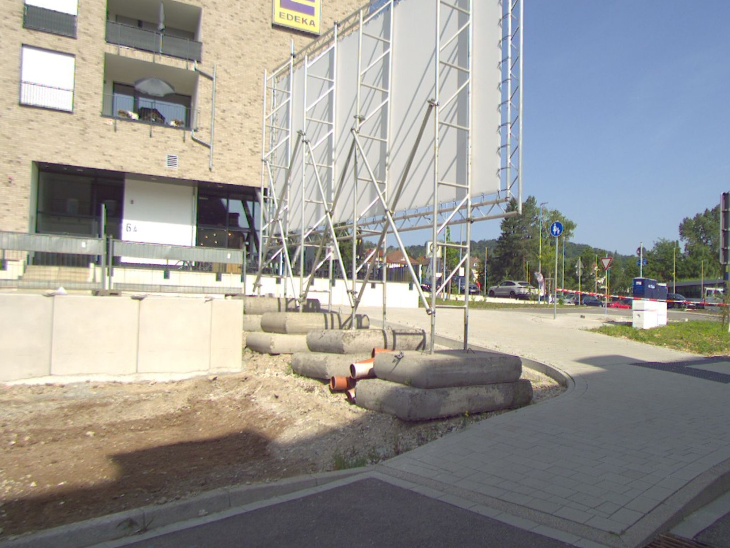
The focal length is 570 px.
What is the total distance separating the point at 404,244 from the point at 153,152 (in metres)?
22.2

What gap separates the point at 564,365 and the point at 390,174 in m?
3.92

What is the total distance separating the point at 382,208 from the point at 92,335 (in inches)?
166

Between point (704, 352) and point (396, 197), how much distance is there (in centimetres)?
775

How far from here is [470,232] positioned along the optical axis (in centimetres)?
694

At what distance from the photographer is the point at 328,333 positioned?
760cm

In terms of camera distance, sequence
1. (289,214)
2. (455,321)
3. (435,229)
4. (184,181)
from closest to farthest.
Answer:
(435,229) → (289,214) → (455,321) → (184,181)

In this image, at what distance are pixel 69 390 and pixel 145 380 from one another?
0.88m

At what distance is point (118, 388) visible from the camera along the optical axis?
7.34m

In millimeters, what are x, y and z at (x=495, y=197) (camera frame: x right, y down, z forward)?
(1549, -866, 6701)

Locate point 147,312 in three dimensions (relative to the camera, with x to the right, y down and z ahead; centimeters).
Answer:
(-292, 51, 790)

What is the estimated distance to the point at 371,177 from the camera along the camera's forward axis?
8.80 m

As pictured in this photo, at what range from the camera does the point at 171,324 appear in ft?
26.5

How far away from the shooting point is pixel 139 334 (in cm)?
780

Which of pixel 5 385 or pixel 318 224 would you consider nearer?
pixel 5 385

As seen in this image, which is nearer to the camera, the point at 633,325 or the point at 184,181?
the point at 633,325

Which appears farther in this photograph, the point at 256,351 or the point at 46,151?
the point at 46,151

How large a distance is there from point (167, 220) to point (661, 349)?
77.1 feet

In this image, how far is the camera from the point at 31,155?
2441 centimetres

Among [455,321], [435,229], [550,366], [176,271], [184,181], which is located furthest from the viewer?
[184,181]

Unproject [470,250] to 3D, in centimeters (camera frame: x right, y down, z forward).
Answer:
(129, -28, 687)

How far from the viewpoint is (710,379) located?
8.04 m

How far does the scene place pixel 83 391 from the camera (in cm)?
712
